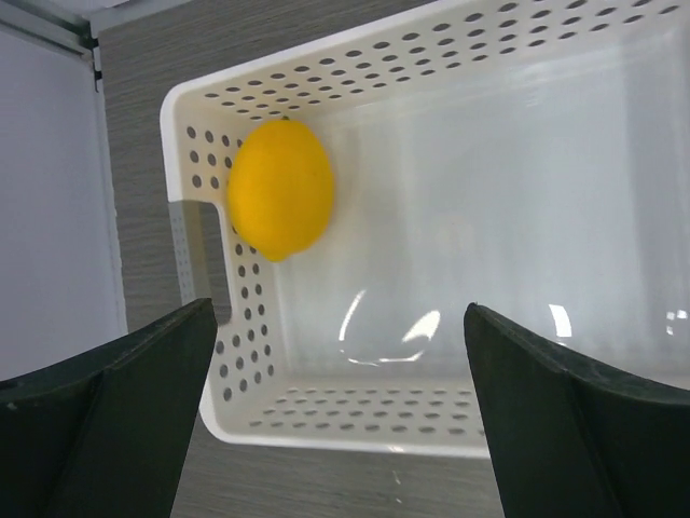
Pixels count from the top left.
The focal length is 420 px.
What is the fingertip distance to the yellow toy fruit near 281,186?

about 11.7 centimeters

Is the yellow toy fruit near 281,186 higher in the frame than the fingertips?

yes

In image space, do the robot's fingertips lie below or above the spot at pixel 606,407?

above

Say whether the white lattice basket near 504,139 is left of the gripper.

no

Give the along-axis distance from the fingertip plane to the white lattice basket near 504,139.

about 13.8 centimeters

